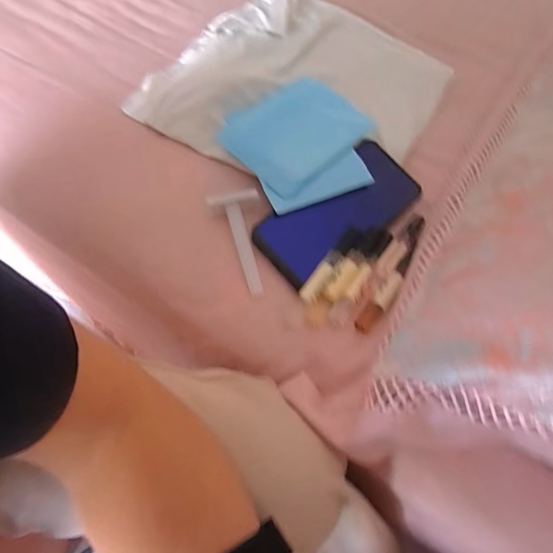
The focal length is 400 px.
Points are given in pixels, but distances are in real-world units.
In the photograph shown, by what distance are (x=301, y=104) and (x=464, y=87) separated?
0.681 feet

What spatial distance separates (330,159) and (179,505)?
299 mm

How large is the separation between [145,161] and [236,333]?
193mm

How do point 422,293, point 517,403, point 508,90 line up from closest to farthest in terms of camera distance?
point 517,403 → point 422,293 → point 508,90

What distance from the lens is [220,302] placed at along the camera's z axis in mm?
335

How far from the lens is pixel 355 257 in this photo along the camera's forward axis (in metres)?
0.348

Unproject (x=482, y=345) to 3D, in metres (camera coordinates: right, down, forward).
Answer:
(0.121, 0.041, 0.237)

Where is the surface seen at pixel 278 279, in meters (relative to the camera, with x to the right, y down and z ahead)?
(0.002, 0.003, 0.344)

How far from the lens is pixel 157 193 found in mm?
370

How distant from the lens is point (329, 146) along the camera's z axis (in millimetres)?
379

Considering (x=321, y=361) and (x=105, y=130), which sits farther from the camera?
(x=105, y=130)

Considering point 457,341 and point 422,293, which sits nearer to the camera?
point 457,341

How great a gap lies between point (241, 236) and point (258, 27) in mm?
263

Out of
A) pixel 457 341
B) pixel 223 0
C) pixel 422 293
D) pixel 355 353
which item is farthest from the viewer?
pixel 223 0

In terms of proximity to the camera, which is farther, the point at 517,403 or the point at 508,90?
the point at 508,90

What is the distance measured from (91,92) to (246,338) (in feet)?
1.029

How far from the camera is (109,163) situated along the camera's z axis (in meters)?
0.386

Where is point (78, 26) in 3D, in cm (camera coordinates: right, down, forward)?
(-23.3, -29.5, 47.5)

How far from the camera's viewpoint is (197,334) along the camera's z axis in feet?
1.122

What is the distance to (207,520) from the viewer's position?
195mm

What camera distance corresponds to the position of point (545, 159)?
0.333 m

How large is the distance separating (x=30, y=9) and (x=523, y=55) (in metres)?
0.585

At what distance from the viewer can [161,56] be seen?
456 mm
